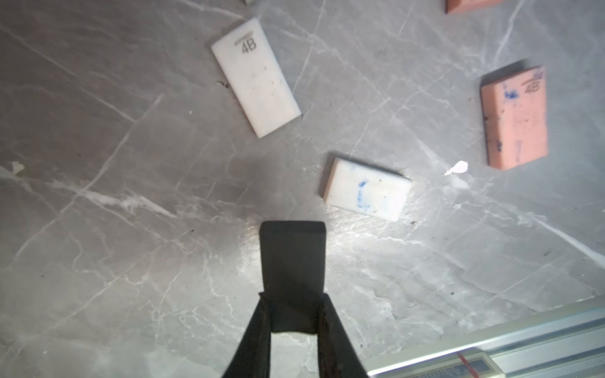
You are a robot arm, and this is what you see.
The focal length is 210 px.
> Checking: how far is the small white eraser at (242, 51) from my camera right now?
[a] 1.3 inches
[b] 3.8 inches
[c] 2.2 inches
b
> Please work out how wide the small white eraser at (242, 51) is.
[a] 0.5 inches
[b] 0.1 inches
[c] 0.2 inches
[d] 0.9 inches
d
